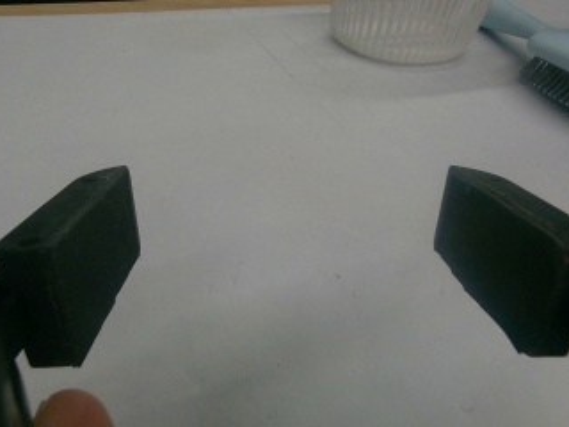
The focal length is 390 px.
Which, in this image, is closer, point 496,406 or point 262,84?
point 496,406

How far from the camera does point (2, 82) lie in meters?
0.236

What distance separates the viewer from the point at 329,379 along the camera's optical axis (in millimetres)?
128

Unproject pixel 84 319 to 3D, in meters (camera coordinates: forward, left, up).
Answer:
(0.074, 0.039, -0.021)

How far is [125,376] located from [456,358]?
11.3cm

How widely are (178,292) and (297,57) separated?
0.233 m

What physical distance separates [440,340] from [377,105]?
0.567 feet

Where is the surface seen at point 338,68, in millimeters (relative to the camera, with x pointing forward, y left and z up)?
(304, -42, 114)

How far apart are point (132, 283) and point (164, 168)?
71 mm

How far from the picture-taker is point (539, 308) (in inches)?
2.89

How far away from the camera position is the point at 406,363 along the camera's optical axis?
13.6cm

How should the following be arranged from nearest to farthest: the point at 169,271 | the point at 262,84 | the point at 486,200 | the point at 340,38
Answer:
1. the point at 486,200
2. the point at 169,271
3. the point at 262,84
4. the point at 340,38

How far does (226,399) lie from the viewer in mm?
119

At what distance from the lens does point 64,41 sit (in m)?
0.288

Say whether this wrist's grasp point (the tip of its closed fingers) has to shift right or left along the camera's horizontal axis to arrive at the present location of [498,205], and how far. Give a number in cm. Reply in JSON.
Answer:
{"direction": "right", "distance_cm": 4.4}

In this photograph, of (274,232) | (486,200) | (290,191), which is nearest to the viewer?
(486,200)

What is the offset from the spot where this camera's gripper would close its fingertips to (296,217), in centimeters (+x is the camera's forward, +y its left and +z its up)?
(7.4, -0.4, -0.7)

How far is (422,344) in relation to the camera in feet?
0.466

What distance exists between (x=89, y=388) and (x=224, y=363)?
0.042m

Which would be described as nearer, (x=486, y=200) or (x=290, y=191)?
(x=486, y=200)

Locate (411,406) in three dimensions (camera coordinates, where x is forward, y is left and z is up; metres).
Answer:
(0.125, -0.041, -0.062)

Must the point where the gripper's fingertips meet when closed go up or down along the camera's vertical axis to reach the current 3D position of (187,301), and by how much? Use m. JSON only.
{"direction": "down", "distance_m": 0.037}

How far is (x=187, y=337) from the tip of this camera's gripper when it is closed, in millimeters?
63

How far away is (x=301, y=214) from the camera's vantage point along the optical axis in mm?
183

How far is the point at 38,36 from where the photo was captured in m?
0.290
